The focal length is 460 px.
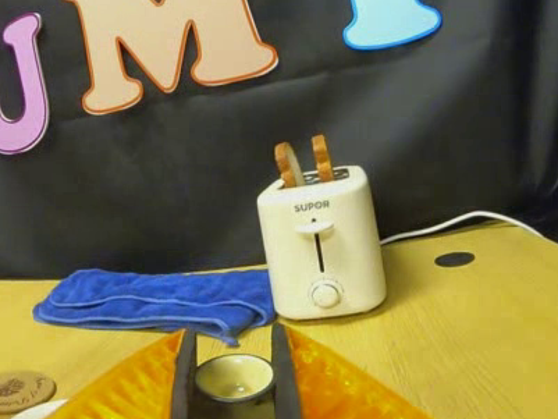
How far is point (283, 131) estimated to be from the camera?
2.497 feet

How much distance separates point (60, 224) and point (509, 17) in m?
0.94

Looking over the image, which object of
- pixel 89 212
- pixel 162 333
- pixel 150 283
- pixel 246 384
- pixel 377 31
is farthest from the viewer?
pixel 89 212

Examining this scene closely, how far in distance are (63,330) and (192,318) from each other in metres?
0.20

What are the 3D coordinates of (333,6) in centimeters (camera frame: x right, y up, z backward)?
(10.4, 40.1, -70.9)

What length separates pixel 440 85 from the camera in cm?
65.8

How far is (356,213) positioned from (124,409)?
389mm

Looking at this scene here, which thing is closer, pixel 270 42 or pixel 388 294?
pixel 388 294

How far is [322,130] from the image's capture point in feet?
2.46

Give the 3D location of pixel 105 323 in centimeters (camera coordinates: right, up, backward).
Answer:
(-21.9, -17.5, -53.3)

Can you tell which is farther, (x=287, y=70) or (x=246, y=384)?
(x=287, y=70)

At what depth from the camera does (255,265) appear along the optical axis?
2.717ft

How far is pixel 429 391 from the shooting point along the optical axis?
31.3cm

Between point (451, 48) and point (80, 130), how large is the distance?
69.8 centimetres

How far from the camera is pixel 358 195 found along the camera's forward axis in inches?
18.27

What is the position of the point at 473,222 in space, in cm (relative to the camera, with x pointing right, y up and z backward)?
(32.7, -3.4, -70.4)

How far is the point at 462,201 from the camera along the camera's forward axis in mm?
696

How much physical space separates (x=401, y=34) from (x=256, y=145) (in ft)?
1.10

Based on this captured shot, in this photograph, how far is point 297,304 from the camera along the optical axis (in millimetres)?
484

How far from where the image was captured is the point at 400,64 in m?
0.69

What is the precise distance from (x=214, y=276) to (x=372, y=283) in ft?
0.78

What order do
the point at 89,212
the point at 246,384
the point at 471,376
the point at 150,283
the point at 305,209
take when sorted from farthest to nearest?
1. the point at 89,212
2. the point at 150,283
3. the point at 305,209
4. the point at 471,376
5. the point at 246,384

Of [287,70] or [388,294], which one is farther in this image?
[287,70]
